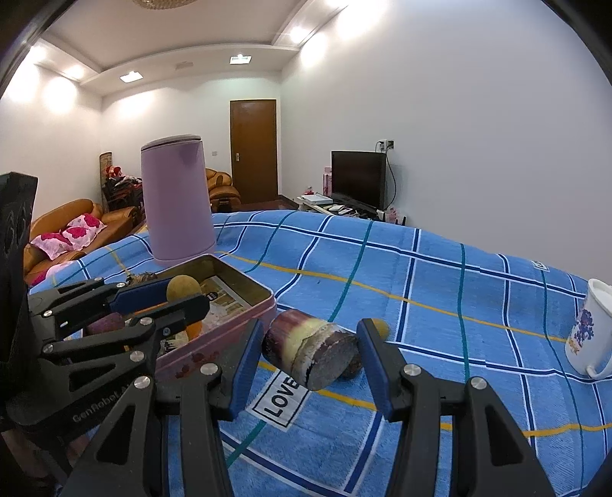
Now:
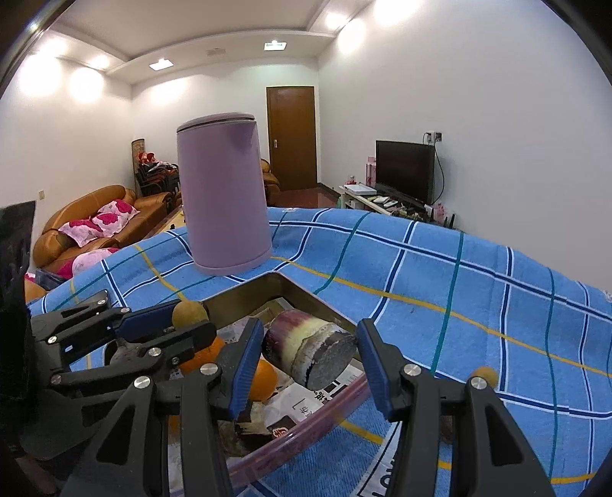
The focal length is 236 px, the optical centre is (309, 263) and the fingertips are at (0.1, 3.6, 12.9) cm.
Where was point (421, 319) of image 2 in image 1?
[326, 287]
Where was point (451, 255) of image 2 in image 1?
[358, 238]
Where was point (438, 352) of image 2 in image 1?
[336, 311]
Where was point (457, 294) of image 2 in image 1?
[361, 268]
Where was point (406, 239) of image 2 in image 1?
[321, 229]
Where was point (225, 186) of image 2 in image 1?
[176, 195]
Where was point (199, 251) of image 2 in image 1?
[158, 248]
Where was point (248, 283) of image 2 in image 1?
[188, 263]
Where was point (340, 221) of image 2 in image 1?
[270, 219]
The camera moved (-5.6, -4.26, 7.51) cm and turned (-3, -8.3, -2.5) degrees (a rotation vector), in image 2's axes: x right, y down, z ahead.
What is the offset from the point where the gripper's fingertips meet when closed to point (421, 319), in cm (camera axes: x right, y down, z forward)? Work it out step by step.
Match in image 1: (326, 287)
Lens distortion: too large to triangulate
Estimated depth: about 22.8 cm
Right of the camera: about 12.0 cm
Down from the camera: about 6.0 cm
Offset = (right, down, depth) - fingertips = (12.0, 6.0, 22.8) - (0.1, 3.6, 12.9) = (11.9, 2.4, 9.9) cm
If I closed now, would that point be between the fingertips? no
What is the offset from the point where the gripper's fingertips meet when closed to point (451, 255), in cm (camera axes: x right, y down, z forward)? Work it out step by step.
Match in image 1: (358, 238)
Lens distortion: too large to triangulate
Estimated depth: about 26.8 cm
Right of the camera: about 18.6 cm
Down from the camera: about -1.0 cm
Offset = (right, down, depth) - fingertips = (18.6, -1.0, 26.8) - (0.1, 3.6, 12.9) = (18.5, -4.6, 13.9) cm
If I closed now, would that point be between the fingertips? no
